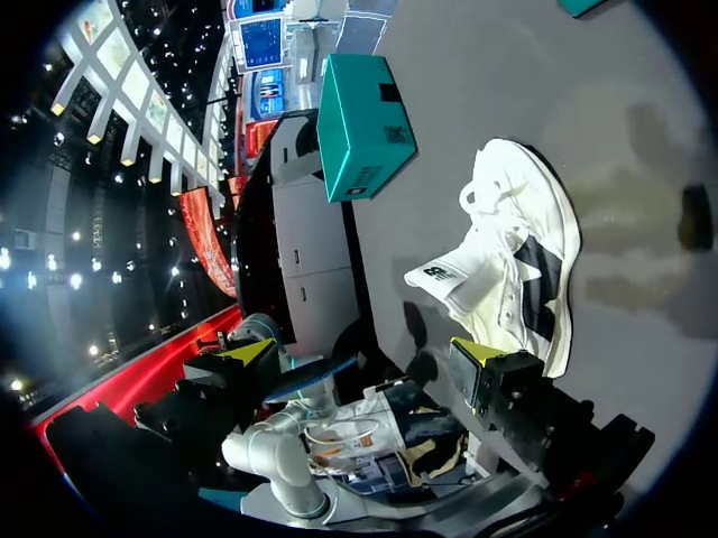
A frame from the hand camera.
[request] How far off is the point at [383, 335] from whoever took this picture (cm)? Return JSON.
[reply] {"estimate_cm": 94.0}
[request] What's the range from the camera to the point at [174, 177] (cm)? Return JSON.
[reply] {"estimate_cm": 450.7}
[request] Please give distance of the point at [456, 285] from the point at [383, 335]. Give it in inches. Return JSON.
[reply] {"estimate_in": 32.9}
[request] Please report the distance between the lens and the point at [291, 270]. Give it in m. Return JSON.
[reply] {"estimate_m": 2.554}
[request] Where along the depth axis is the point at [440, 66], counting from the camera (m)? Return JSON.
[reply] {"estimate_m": 0.287}
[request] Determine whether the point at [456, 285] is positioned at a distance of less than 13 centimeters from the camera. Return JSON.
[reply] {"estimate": false}
